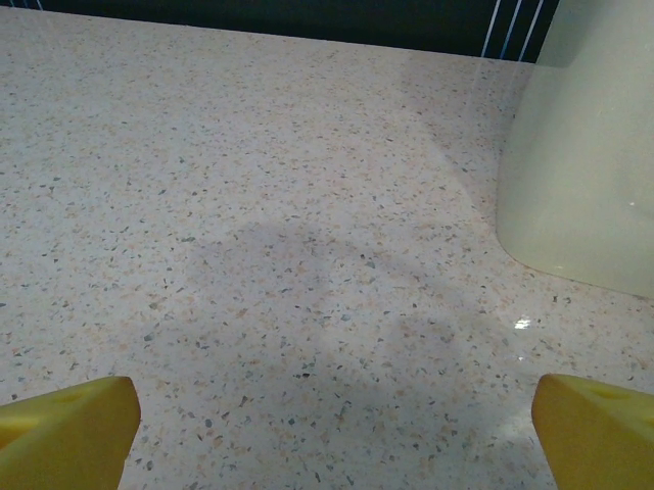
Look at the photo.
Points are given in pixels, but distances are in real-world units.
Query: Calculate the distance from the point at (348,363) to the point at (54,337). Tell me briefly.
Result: Around 13.5 centimetres, point to point.
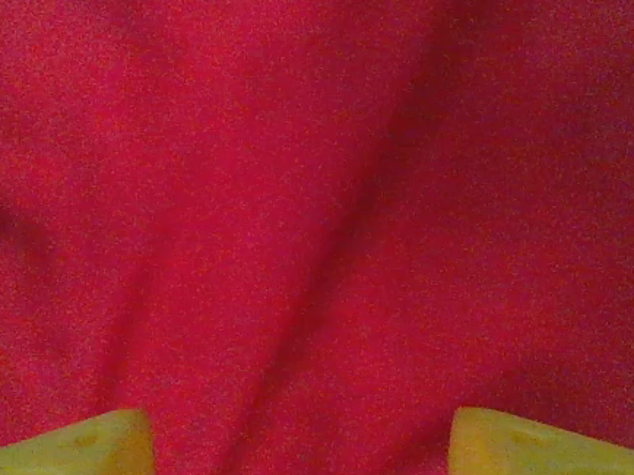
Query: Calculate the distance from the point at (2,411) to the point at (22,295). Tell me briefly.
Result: Around 6.1 centimetres, point to point.
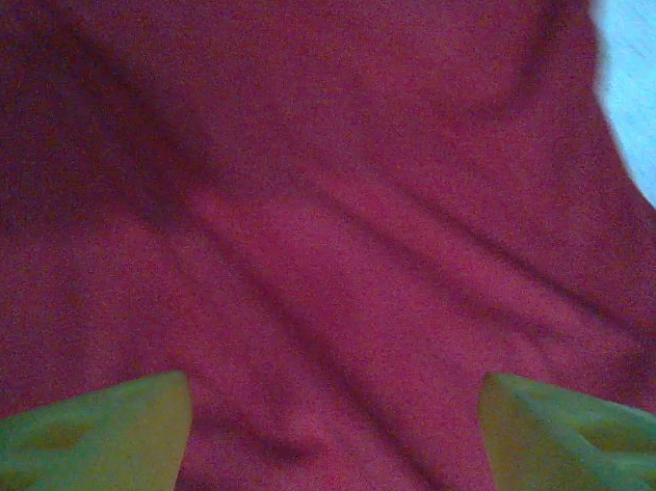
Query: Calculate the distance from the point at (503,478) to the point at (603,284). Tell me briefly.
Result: Around 20.5 centimetres, point to point.
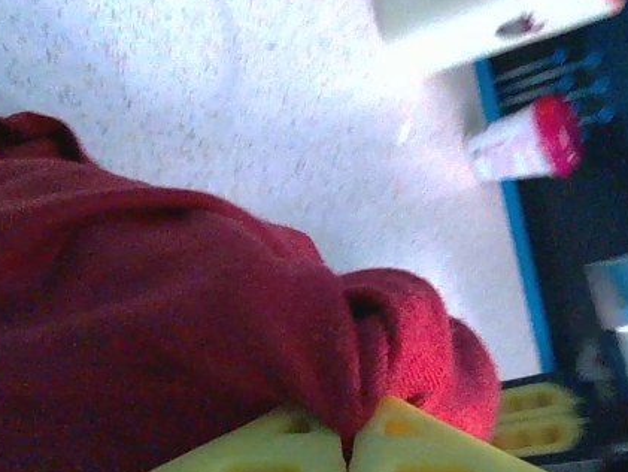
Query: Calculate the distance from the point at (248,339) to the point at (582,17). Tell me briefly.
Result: Around 55.5 centimetres, point to point.
